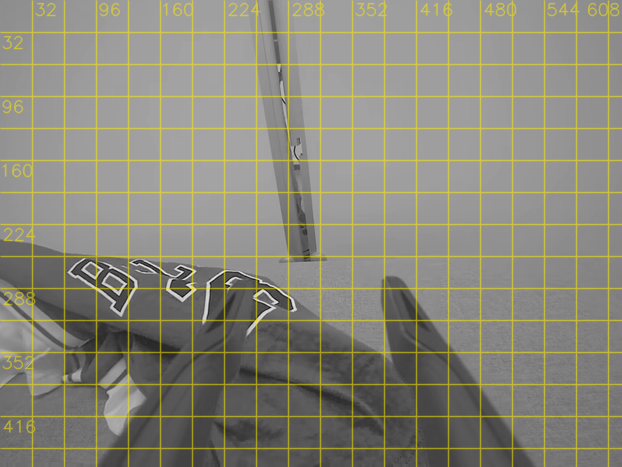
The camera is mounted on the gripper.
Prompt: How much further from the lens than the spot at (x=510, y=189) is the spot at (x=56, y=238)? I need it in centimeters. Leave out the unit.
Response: 11.4

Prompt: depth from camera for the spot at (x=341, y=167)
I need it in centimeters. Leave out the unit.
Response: 68.4

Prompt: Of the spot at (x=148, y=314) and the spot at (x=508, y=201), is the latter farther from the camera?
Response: Yes.

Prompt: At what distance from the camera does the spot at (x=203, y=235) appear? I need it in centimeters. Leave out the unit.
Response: 75.4

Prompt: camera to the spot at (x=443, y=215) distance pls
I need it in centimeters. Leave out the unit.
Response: 70.1

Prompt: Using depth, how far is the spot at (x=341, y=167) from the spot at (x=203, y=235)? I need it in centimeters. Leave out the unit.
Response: 35.5

